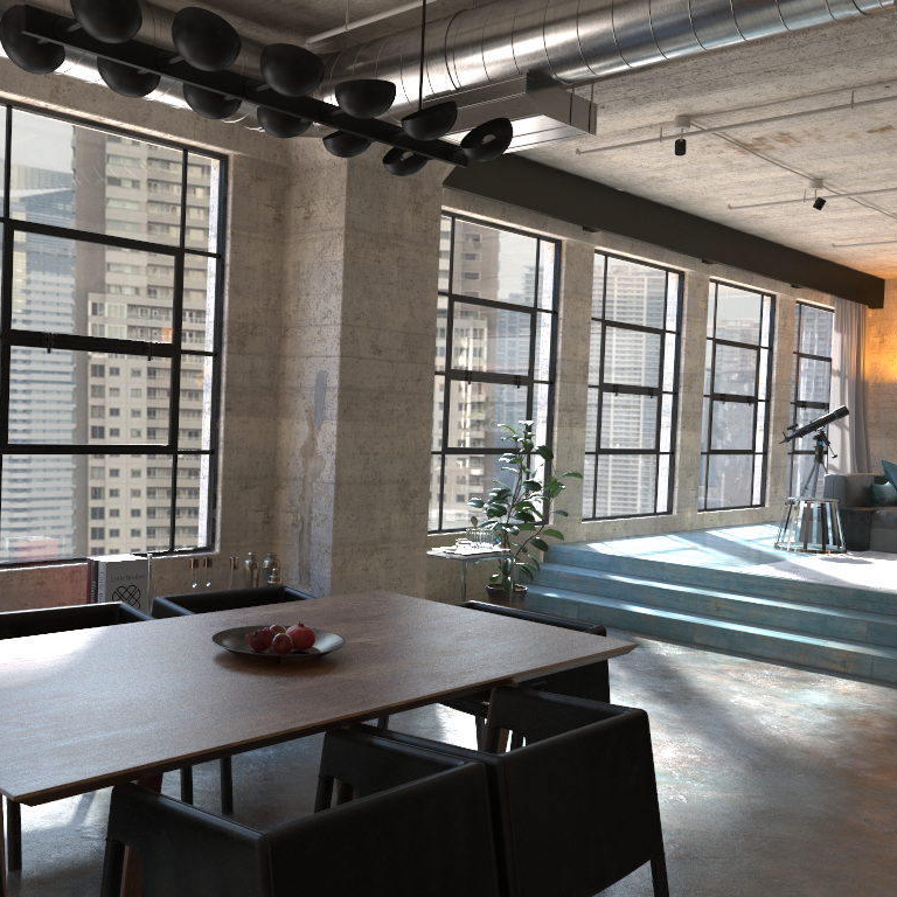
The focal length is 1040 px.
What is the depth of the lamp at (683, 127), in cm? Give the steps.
Edge pixels: (682, 115), (682, 155)
Real span ~ 27.9 cm
Apparent span = 155 - 115 = 40 px
Distance = focal length * real span / apparent span = 1040 * 27.9 / 40 = 725.4 cm
